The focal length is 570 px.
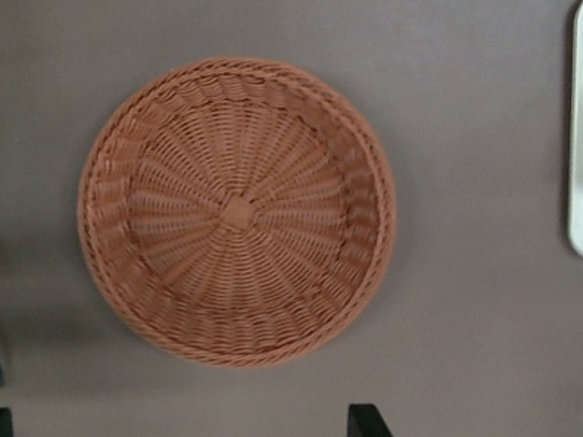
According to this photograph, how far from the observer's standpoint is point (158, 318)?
565 millimetres

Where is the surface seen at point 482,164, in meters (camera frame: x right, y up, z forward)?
(0.190, 0.054, 0.584)

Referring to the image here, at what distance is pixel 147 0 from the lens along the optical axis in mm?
534

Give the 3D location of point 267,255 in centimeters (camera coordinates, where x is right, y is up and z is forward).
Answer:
(-2.6, -3.8, 58.8)

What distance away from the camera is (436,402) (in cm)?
63.8

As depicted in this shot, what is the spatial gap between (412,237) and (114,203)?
0.994 ft

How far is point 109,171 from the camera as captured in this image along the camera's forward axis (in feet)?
1.728

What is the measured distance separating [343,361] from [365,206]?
180 millimetres

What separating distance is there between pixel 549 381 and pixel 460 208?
22.4cm

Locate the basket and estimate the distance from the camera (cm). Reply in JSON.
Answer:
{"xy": [236, 209], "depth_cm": 57.6}

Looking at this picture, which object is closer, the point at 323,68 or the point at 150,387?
the point at 323,68

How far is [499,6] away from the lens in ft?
1.810

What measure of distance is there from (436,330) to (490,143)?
20.3 centimetres

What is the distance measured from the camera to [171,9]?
21.13 inches

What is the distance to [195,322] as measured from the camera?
1.911 feet

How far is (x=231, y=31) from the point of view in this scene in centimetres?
54.4

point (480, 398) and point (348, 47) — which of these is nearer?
point (348, 47)

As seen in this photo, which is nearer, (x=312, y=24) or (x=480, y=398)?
(x=312, y=24)
